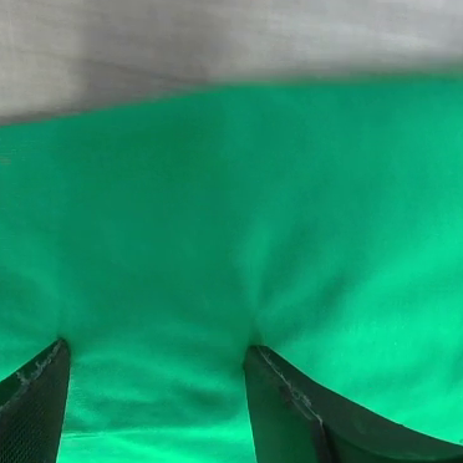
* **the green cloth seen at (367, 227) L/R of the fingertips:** right
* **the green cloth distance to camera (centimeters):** 13
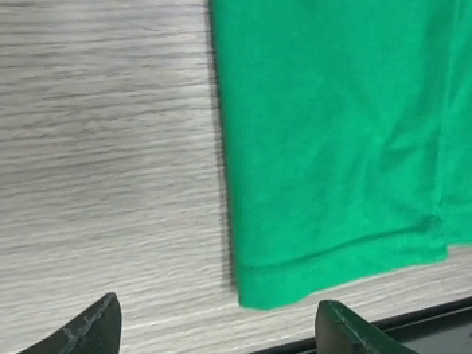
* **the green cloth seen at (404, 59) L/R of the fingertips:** right
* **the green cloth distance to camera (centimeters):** 21
